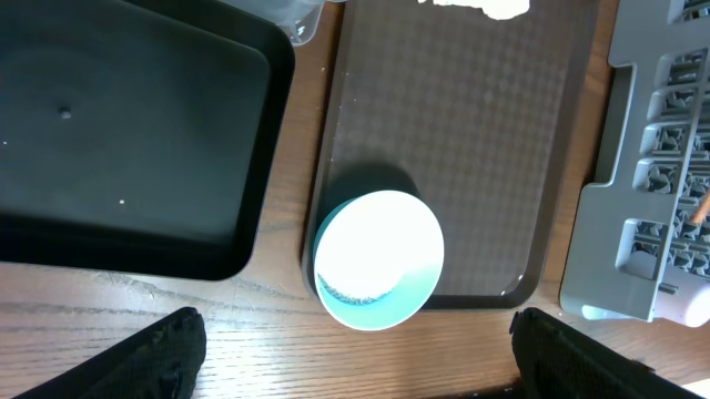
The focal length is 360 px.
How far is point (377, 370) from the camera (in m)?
0.37
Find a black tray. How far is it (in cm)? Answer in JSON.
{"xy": [146, 81], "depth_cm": 25.3}
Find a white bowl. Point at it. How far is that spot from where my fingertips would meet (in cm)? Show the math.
Where the fingertips would meet: at (353, 327), depth ≈ 9.5 cm
White bowl: at (378, 245), depth ≈ 33.3 cm
Forward = object depth - fingertip depth = 33.3 - 9.5 = 23.8 cm
Right of the fingertips ≈ 2.1 cm
Down from the fingertips ≈ 0.8 cm
Straight-line distance = sqrt(forward^2 + right^2 + down^2) = sqrt(23.8^2 + 2.1^2 + 0.8^2) = 23.9 cm
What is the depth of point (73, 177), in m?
0.24
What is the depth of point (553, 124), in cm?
42.2
